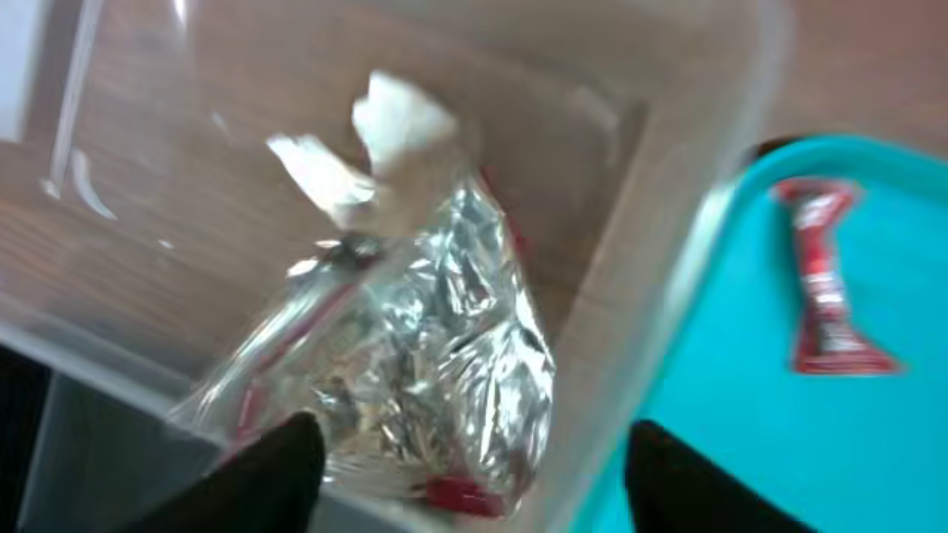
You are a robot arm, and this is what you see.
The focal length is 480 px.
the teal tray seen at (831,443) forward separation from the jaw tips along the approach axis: 9.6 cm
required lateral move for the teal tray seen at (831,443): right
